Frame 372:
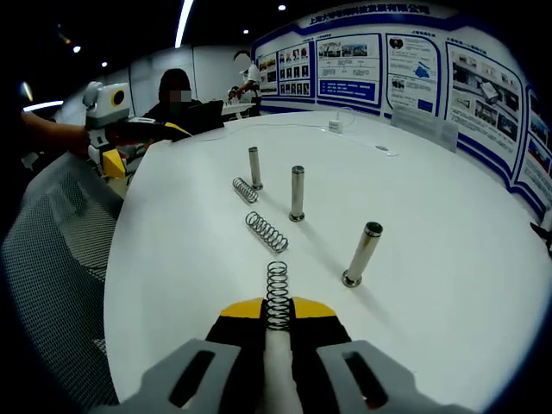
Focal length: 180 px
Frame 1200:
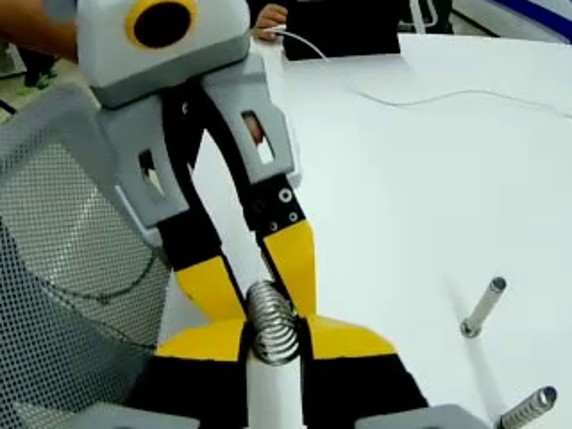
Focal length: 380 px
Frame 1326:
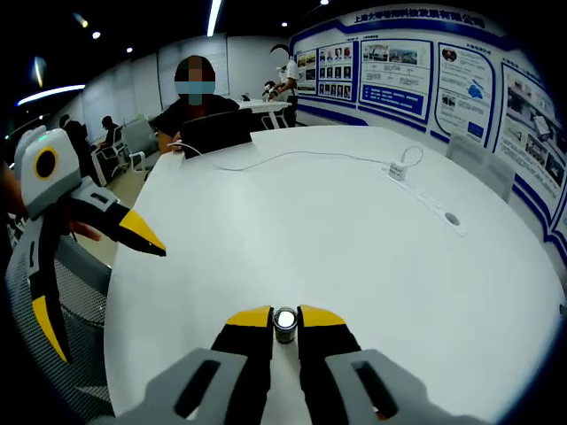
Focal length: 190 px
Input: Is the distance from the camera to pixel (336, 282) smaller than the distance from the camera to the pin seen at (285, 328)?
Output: Nope
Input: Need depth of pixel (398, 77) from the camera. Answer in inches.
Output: 57.3 in
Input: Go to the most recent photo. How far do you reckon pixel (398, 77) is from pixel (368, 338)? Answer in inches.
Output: 102.1 in
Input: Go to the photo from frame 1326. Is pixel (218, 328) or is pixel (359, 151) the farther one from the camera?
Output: Pixel (359, 151)
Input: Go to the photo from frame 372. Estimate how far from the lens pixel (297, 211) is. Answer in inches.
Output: 7.4 in
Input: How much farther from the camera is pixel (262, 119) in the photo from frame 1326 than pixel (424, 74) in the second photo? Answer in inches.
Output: 57.5 in
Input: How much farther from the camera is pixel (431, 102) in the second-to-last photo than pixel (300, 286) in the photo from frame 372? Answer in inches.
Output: 14.9 in
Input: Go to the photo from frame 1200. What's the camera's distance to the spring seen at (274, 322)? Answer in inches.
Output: 5.0 in
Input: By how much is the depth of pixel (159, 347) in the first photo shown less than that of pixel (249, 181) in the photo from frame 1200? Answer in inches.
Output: 3.0 in
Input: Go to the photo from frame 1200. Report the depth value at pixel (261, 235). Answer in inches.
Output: 6.1 in
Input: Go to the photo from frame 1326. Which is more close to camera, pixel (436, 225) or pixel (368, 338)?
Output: Pixel (368, 338)
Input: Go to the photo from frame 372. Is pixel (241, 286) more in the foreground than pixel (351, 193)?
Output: Yep
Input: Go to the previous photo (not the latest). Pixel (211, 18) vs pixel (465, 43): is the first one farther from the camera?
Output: Nope
